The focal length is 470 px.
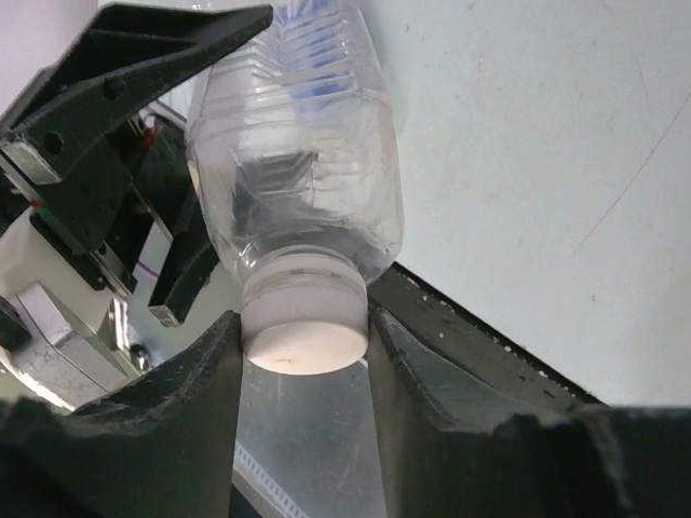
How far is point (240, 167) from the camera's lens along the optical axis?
6.61 inches

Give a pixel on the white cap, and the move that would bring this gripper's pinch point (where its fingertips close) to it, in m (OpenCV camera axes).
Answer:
[306,325], offset (0.001, 0.001, -0.014)

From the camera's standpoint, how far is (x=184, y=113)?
0.574m

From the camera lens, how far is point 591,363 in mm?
373

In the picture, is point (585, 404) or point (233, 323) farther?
point (585, 404)

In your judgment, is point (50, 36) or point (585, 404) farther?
point (50, 36)

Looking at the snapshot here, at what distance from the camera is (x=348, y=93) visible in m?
0.184

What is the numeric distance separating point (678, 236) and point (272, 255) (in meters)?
0.288

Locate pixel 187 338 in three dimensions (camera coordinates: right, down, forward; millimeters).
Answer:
(-260, 130, 743)

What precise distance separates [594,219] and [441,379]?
300mm

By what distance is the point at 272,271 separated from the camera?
143 millimetres

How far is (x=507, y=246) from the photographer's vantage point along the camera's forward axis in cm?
38.3

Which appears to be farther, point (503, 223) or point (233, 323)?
point (503, 223)

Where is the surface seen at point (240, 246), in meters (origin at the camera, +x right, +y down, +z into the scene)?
(-0.038, -0.004, 0.164)

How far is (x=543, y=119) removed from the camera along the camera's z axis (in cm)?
33.7

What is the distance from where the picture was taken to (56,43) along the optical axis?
2.111 ft

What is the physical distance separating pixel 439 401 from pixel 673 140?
1.000 feet

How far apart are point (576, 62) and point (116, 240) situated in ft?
0.998
